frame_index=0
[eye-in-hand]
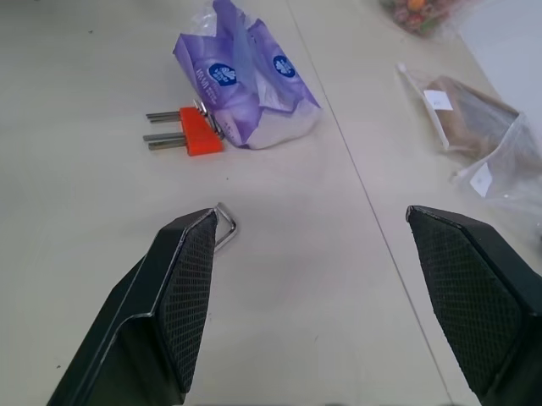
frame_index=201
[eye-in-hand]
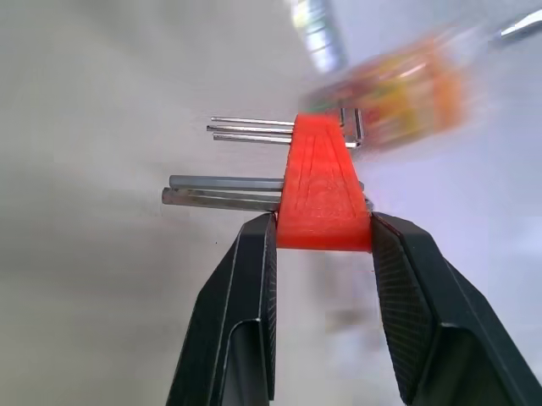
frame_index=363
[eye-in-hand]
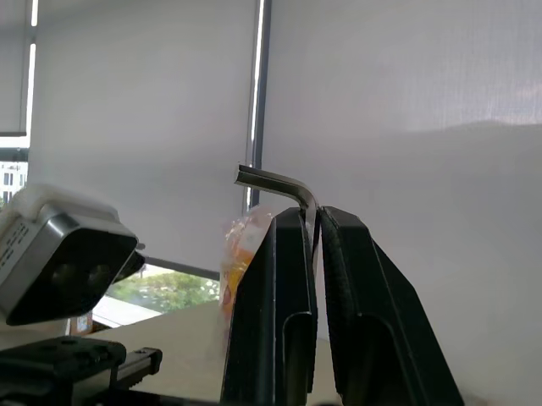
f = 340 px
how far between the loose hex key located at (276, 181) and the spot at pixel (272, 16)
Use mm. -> About 830 mm.
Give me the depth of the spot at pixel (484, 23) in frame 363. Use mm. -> About 545 mm.
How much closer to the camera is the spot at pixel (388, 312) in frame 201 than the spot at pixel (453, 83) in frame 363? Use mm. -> 494 mm.
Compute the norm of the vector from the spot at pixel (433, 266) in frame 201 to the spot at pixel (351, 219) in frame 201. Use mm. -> About 31 mm.
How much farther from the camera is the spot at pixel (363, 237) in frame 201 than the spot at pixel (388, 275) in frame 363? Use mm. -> 25 mm.
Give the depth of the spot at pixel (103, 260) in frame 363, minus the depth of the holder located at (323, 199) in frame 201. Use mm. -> 32 mm.
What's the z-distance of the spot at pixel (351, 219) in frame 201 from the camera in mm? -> About 95 mm.
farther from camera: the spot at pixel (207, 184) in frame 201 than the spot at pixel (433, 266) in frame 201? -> Yes.
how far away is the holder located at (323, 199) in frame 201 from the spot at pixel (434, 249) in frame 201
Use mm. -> About 36 mm.
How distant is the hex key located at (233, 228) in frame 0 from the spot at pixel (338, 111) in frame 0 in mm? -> About 205 mm.
